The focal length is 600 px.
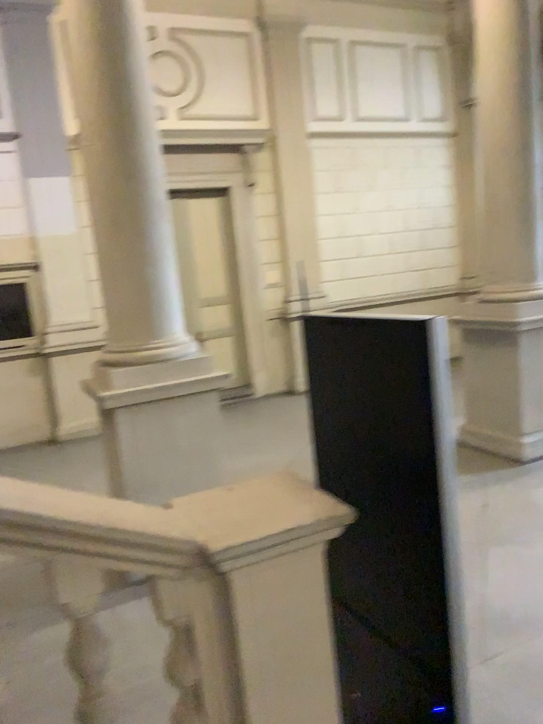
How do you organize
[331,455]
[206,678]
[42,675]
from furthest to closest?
[42,675] > [331,455] > [206,678]

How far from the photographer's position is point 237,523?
1.70 m

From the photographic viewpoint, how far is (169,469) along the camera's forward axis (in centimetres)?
419

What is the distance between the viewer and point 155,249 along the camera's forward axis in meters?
4.07

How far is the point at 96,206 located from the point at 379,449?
9.34 feet

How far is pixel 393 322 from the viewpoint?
5.88ft

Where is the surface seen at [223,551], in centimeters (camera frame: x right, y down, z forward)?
(-13, 51, 160)

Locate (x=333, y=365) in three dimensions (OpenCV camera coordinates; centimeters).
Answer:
(21, 2, 212)

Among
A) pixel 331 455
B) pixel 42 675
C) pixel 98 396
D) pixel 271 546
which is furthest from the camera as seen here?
pixel 98 396

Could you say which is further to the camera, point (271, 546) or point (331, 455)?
point (331, 455)

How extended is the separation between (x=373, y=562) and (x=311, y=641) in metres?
0.39

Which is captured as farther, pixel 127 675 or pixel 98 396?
pixel 98 396

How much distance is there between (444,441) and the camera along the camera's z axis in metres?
1.72

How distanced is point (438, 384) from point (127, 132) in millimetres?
3082

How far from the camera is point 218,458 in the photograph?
14.4 ft

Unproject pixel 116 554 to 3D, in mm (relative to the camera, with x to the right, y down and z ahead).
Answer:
(-410, 509, 1575)

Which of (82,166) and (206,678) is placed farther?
(82,166)

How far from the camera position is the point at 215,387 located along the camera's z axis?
13.9 feet

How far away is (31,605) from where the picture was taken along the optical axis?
3900 millimetres

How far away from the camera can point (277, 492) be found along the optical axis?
1.92 metres

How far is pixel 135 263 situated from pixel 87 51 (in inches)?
53.2

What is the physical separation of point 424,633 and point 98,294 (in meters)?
3.04

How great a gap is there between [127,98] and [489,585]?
3783 mm
